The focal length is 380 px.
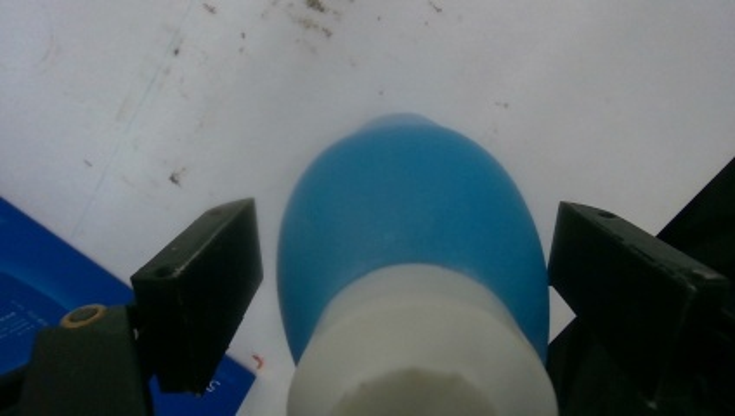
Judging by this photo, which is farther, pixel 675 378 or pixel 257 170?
pixel 257 170

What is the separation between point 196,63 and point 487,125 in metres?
0.172

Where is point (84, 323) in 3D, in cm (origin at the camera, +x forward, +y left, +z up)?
(6.4, 4.9, -2.0)

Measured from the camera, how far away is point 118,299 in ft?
0.789

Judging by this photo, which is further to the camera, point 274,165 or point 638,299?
point 274,165

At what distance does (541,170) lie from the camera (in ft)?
0.715

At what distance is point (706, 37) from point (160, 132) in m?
0.309

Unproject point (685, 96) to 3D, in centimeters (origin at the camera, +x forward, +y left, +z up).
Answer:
(20.3, -17.3, 6.1)

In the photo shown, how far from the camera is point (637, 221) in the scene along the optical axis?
8.68 inches

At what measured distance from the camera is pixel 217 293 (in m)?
0.082

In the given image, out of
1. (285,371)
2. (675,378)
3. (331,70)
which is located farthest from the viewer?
(285,371)

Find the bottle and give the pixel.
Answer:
(408, 215)

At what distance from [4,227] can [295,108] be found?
0.642 ft

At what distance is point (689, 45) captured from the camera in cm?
19.7

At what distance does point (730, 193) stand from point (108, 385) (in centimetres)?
40.7

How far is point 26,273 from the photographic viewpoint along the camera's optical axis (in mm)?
215

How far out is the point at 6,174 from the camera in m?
0.244

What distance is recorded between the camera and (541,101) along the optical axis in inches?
8.23
